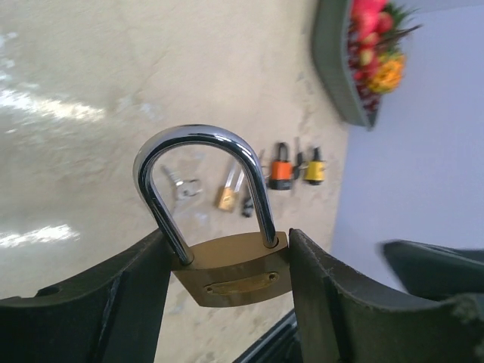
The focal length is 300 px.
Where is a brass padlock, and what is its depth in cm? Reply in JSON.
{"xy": [237, 270], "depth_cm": 13.9}
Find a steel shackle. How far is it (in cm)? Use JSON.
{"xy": [209, 135], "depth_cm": 10.1}
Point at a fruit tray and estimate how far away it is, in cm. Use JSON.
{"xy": [331, 22], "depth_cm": 45.5}
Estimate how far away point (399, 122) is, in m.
0.726
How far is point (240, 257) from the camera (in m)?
0.139
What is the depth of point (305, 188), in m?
0.577
